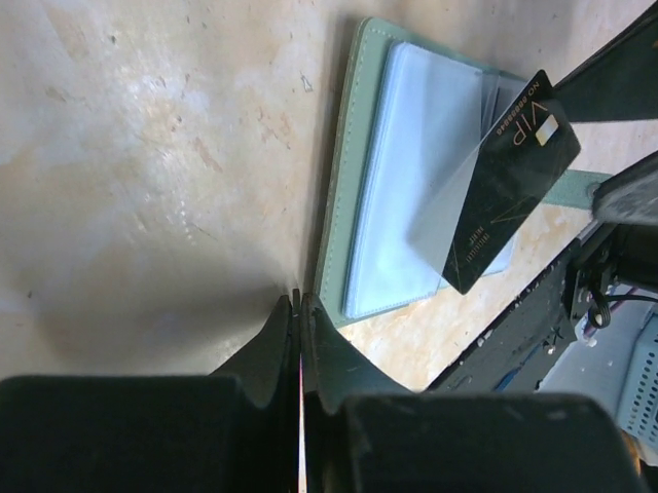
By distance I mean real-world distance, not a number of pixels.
[request] What's the length of the vector from pixel 285,243 to pixel 458,149?
[reply] 8.2 centimetres
[request] How distant is pixel 143,281 from pixel 258,80?
[reply] 6.2 centimetres
[request] If I'm looking through this camera, how far away is pixel 359,169?
[reply] 15.0 centimetres
